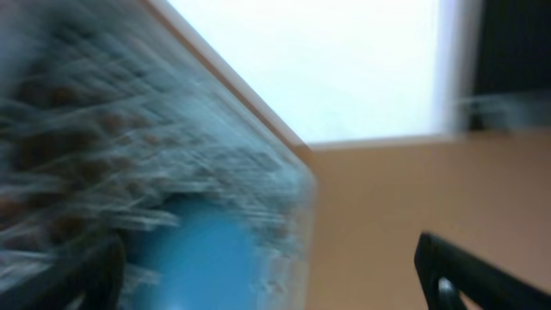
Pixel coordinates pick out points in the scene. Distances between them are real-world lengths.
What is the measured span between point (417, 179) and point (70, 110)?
0.65m

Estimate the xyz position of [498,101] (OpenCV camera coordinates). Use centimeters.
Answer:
(45.1, -10.5, 55.4)

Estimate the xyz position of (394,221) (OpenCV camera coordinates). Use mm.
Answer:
(273, 153, 623)

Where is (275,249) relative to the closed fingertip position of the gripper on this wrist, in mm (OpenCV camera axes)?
(6, 142, 419)

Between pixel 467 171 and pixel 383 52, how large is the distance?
344 millimetres

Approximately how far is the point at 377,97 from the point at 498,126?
11.22 inches

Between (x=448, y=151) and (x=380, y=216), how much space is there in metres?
0.21

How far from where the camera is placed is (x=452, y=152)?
62.0 centimetres

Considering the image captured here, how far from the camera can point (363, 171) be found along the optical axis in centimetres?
70.2

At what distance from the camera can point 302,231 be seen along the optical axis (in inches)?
21.39

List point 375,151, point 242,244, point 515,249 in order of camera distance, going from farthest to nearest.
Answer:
point 375,151, point 515,249, point 242,244

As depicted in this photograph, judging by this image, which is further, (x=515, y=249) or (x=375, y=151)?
(x=375, y=151)

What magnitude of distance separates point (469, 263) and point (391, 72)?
0.48 meters

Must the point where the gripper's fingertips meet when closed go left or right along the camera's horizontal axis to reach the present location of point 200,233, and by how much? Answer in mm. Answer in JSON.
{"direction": "left", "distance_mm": 85}

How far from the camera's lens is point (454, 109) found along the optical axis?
57.4 centimetres

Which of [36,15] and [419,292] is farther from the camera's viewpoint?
[36,15]

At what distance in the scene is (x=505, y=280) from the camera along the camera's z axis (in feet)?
0.21

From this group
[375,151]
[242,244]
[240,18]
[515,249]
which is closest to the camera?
[242,244]

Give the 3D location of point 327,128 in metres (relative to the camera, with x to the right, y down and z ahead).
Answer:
(0.137, -0.062, 0.699)

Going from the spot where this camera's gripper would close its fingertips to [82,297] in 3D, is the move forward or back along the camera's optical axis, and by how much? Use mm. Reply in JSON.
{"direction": "back", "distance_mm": 30}

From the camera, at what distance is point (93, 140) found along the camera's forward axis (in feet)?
0.94

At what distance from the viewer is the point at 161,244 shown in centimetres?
29.3

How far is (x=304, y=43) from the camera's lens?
0.44 m

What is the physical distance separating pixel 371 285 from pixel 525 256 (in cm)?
27.9

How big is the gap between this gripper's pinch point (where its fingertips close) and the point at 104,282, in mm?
50

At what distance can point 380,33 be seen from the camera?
1.343ft

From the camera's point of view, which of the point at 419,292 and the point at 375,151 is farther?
the point at 375,151
